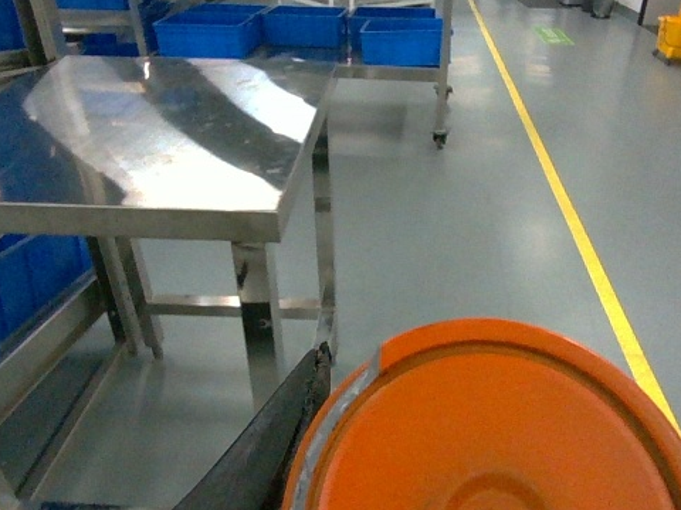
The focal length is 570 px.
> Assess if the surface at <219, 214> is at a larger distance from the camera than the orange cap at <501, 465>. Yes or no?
yes
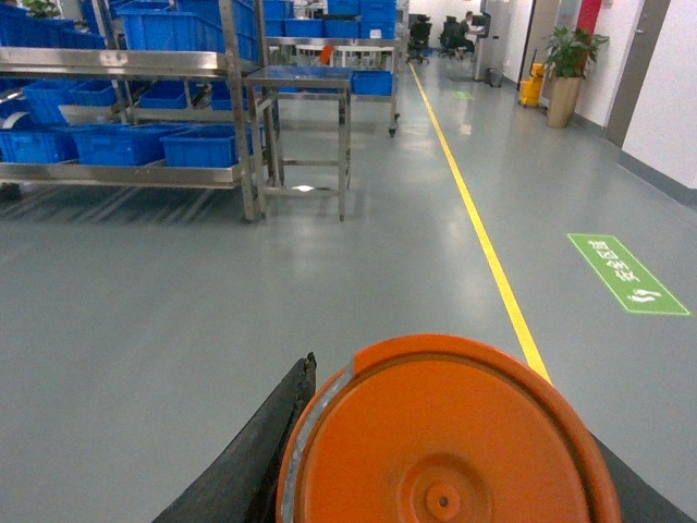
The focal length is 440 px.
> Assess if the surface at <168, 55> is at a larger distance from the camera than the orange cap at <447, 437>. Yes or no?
yes
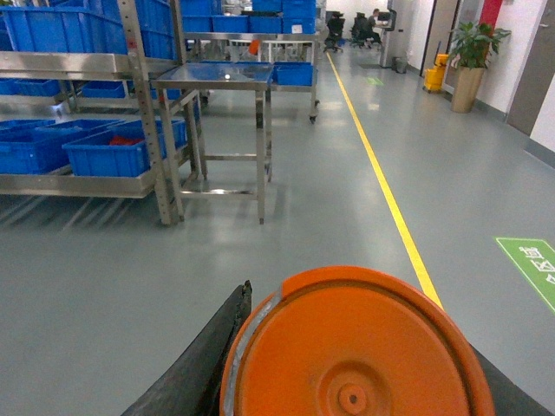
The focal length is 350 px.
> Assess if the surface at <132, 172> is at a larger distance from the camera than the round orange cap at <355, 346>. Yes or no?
yes
